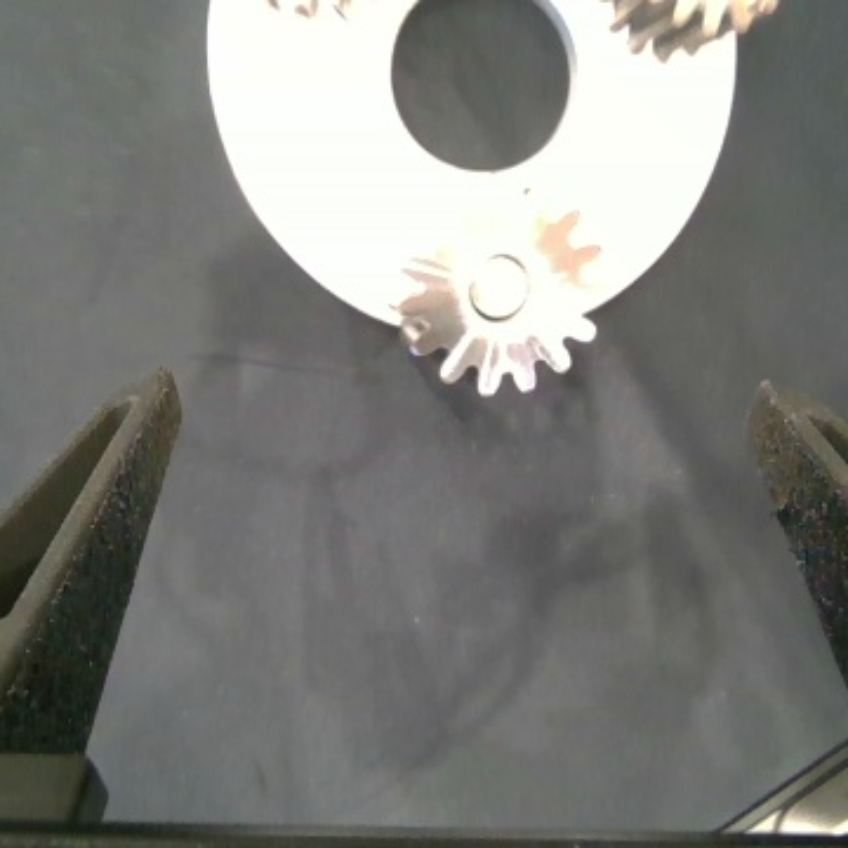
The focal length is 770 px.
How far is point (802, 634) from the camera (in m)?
0.262
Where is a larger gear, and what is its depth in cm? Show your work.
Pixel: (491, 314)
Endpoints: (405, 339), (571, 293)
Size in pixels = sqrt((571 - 405)^2 + (339 - 293)^2) = 172 px
Physical size ≈ 4.3 cm
Distance from the camera = focal length * physical size / size in pixels = 770 * 4.3 / 172 = 19.2 cm
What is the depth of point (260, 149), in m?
0.198
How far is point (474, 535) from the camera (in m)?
0.237
